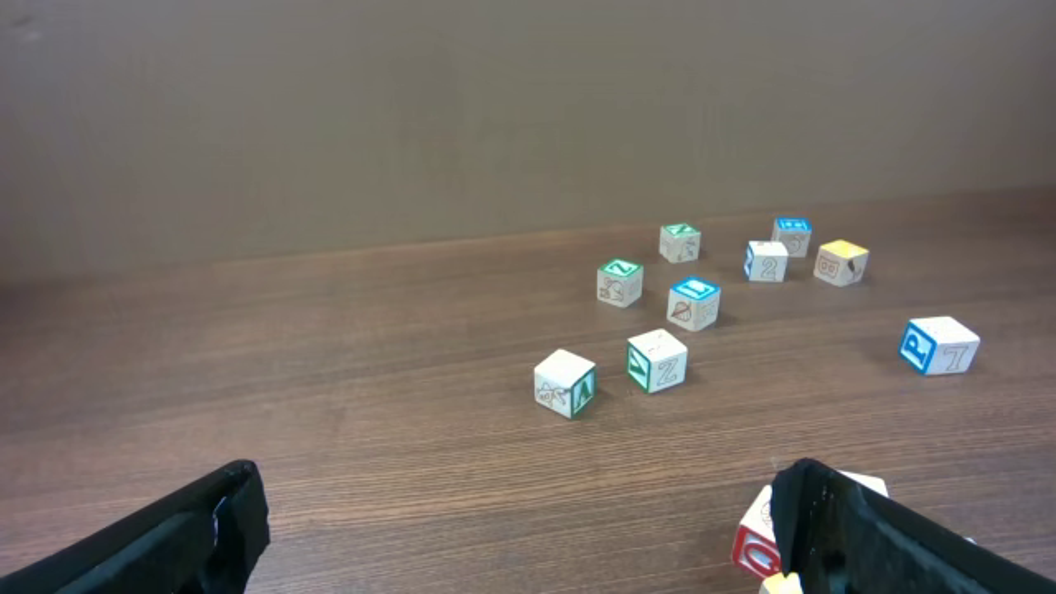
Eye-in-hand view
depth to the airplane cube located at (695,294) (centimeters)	42.6
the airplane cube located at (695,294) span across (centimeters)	4.1
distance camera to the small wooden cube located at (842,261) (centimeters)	47.4
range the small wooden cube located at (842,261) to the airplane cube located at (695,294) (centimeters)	15.7
